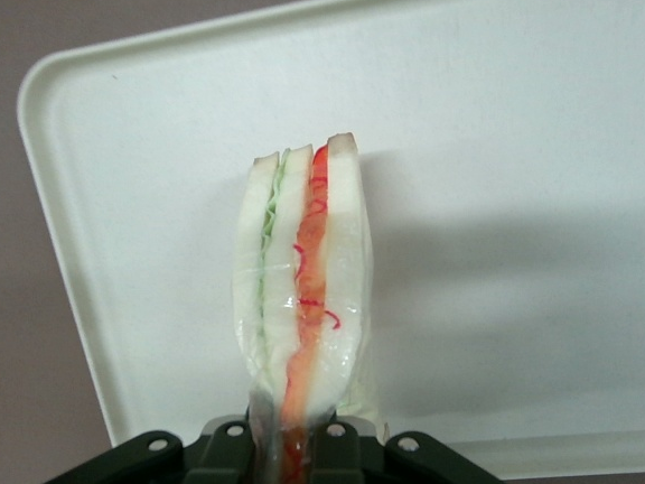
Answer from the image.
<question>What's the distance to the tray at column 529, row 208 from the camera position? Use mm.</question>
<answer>About 224 mm.</answer>
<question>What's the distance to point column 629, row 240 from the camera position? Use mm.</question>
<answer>About 221 mm.</answer>
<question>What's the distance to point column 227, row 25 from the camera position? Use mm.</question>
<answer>About 227 mm.</answer>
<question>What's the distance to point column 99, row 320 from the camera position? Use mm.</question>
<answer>About 267 mm.</answer>
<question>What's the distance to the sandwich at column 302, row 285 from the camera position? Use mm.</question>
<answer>About 142 mm.</answer>
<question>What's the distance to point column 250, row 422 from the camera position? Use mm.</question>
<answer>About 122 mm.</answer>
